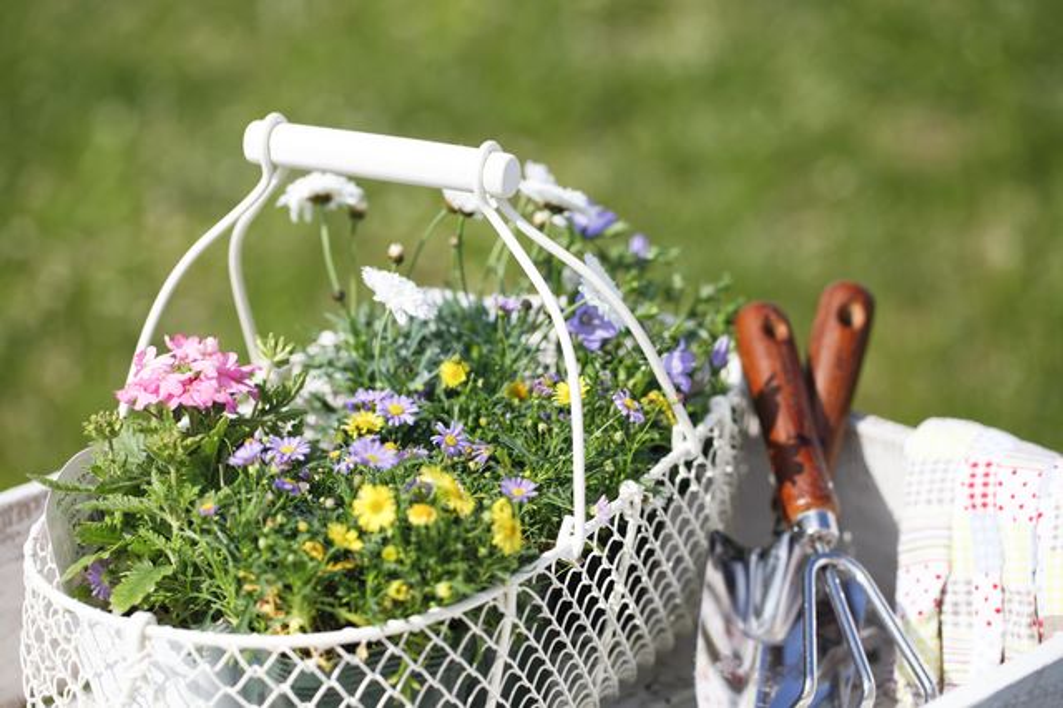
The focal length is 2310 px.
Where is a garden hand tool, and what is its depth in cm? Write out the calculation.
Position in the image: (808, 504)
Endpoints: (751, 703), (831, 288)
Apparent size = sqrt((831 - 751)^2 + (703 - 288)^2) = 423 px
True size: about 22.9 cm
Distance = focal length * true size / apparent size = 2310 * 22.9 / 423 = 125.1 cm
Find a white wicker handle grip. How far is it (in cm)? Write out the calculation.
Position in the image: (381, 157)
Endpoints: (244, 137), (517, 177)
Apparent size = sqrt((517 - 244)^2 + (177 - 137)^2) = 276 px
True size: about 13.1 cm
Distance = focal length * true size / apparent size = 2310 * 13.1 / 276 = 109.6 cm
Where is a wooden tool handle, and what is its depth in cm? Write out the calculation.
Position in the image: (783, 409)
Endpoints: (754, 303), (811, 511)
Apparent size = sqrt((811 - 754)^2 + (511 - 303)^2) = 216 px
True size: about 11.8 cm
Distance = focal length * true size / apparent size = 2310 * 11.8 / 216 = 126.2 cm
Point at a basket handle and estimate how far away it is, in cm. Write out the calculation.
Position in the image: (427, 173)
Endpoints: (248, 143), (691, 422)
Apparent size = sqrt((691 - 248)^2 + (422 - 143)^2) = 524 px
True size: about 24.8 cm
Distance = focal length * true size / apparent size = 2310 * 24.8 / 524 = 109.3 cm
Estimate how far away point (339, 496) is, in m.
1.095
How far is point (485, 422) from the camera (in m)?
1.149
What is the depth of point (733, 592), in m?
1.246
